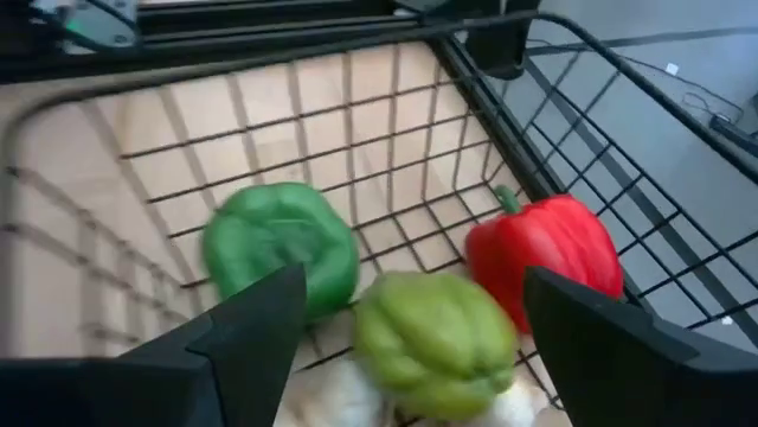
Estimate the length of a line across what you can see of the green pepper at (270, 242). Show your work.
Actual span ≈ 7.3 cm
Edge pixels: (207, 226), (358, 266)
Span in pixels = √((358 - 207)² + (266 - 226)²) = 156 px
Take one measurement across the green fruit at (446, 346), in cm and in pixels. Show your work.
Actual span ≈ 6.8 cm
Edge pixels: (356, 341), (516, 350)
Span in pixels = √((516 - 356)² + (350 - 341)²) = 160 px
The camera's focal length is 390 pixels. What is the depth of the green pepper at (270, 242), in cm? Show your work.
Distance = focal length × actual span / span in pixels = 390 × 7.3 / 156 = 18.2 cm
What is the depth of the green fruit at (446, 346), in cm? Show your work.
Distance = focal length × actual span / span in pixels = 390 × 6.8 / 160 = 16.6 cm
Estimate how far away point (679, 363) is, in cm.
5.9
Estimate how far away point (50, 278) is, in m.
0.229
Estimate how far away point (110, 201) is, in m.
0.263
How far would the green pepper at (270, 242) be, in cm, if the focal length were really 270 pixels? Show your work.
Distance = focal length × actual span / span in pixels = 270 × 7.3 / 156 = 12.6 cm
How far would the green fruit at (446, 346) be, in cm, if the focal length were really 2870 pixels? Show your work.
Distance = focal length × actual span / span in pixels = 2870 × 6.8 / 160 = 122.0 cm
